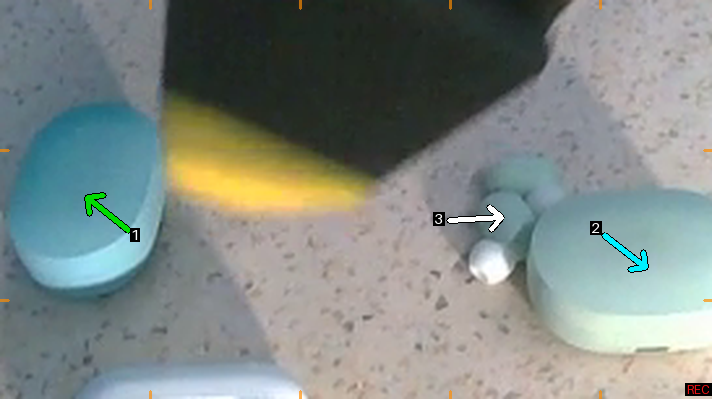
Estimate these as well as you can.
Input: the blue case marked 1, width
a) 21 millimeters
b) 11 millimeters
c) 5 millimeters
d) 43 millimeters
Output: d
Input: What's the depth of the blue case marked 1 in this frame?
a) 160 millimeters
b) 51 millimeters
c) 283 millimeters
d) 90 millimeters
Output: c
